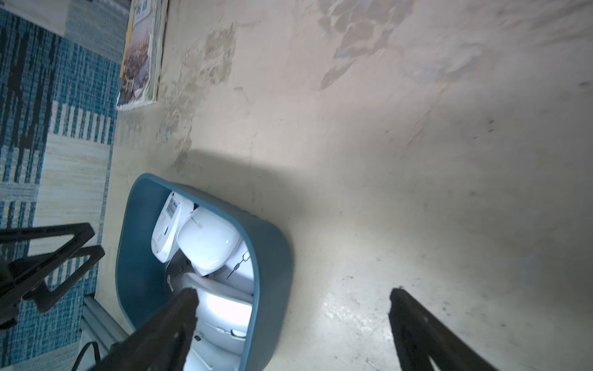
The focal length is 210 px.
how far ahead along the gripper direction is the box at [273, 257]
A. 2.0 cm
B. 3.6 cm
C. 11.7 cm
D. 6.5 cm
D
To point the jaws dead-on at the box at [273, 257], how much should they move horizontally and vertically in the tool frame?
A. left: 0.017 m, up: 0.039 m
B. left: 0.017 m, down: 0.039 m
B
